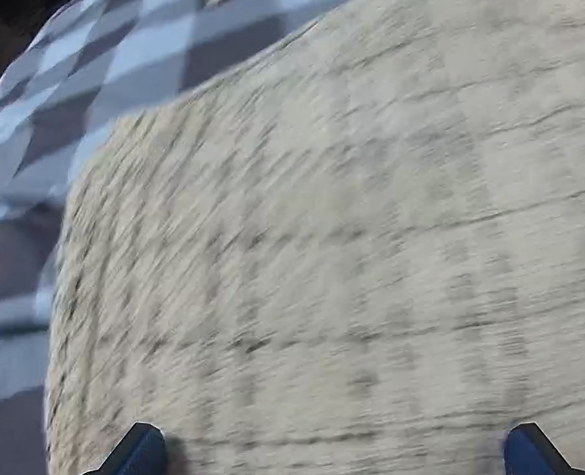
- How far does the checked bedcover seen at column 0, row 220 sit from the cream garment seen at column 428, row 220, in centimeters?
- 26.6 cm
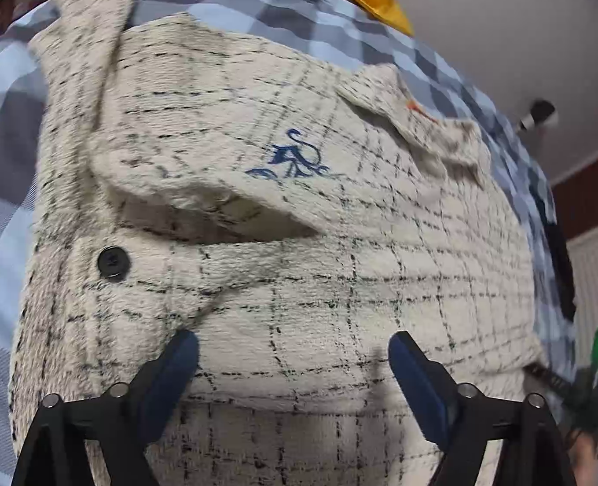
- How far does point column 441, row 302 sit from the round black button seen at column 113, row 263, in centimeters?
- 18.3 cm
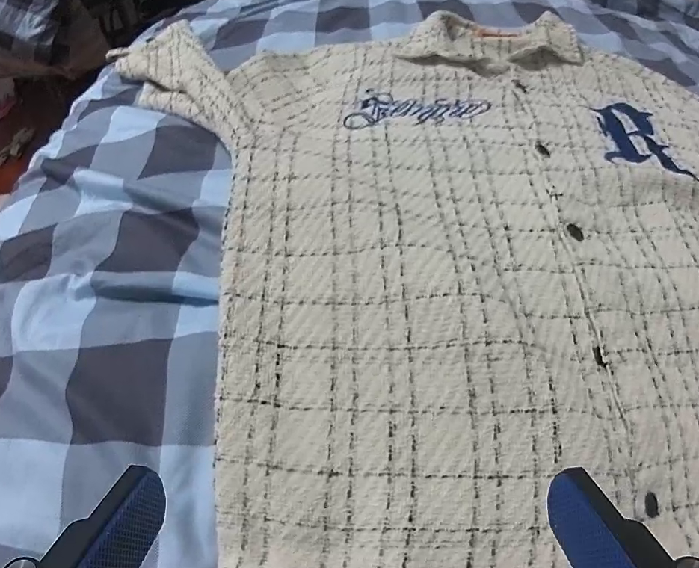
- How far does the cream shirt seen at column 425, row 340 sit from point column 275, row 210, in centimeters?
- 15.0 cm
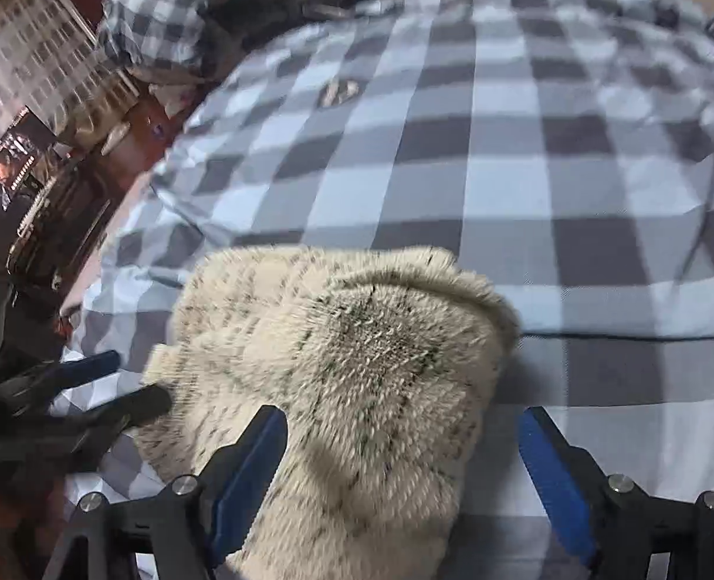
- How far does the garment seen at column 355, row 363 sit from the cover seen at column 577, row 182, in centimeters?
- 23.1 cm
